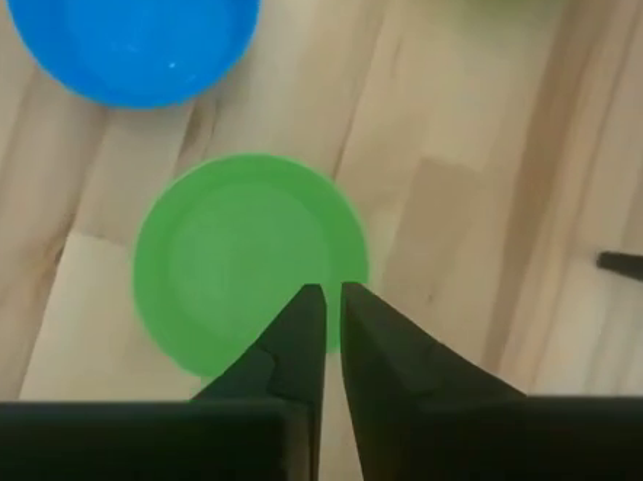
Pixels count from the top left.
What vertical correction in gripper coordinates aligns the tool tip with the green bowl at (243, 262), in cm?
6.3 cm down

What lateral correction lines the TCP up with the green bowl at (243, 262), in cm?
3.8 cm left

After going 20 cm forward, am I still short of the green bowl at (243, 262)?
No

